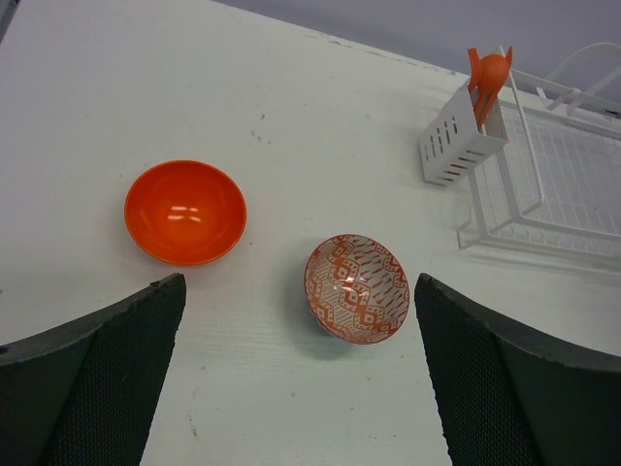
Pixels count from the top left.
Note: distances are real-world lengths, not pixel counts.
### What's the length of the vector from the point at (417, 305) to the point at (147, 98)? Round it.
0.45 m

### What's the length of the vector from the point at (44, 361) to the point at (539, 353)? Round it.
0.10 m

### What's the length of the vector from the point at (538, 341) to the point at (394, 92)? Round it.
0.60 m

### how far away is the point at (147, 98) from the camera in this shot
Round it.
0.46 m

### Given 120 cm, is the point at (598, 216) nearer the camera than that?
Yes

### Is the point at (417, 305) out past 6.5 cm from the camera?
Yes

